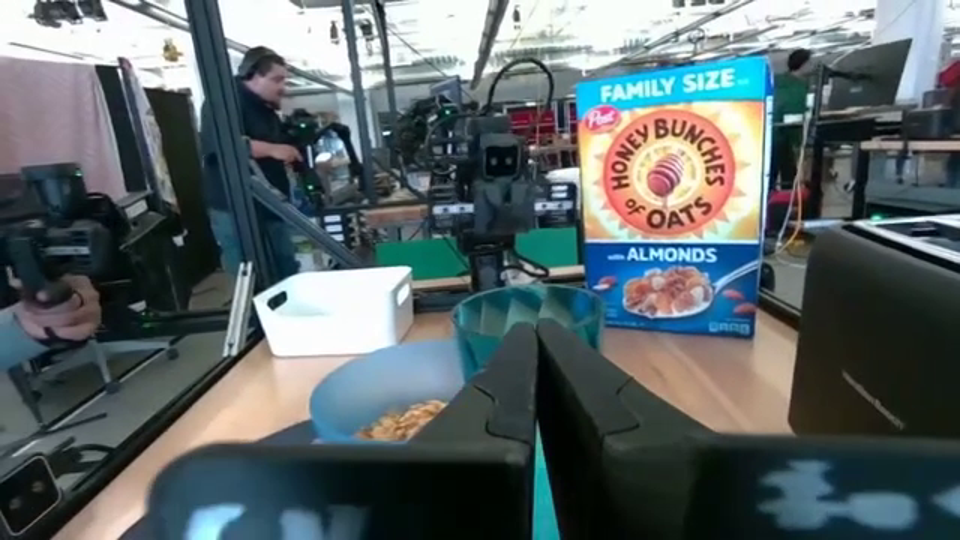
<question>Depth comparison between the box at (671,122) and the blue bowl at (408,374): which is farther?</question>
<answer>the box</answer>
